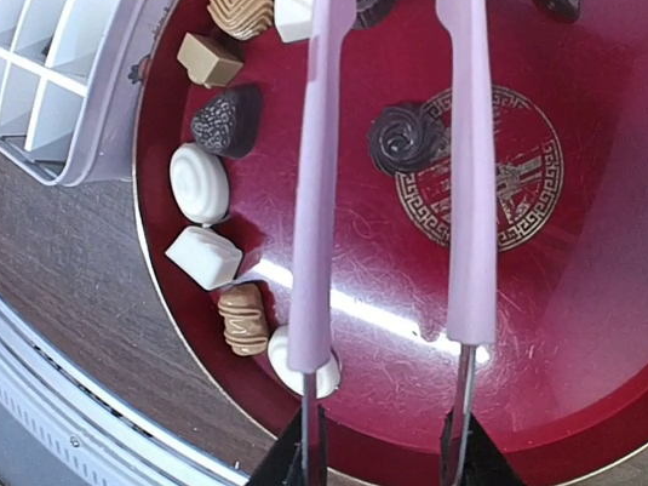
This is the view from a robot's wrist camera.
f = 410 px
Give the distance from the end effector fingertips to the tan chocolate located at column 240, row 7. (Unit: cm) 16.3
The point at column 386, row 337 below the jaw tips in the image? no
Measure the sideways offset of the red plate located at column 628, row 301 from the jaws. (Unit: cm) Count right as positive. 11.2
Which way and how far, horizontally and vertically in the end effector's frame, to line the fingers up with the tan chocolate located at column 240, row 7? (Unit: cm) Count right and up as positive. (-6.0, 10.0)
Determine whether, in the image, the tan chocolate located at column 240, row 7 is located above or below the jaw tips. above
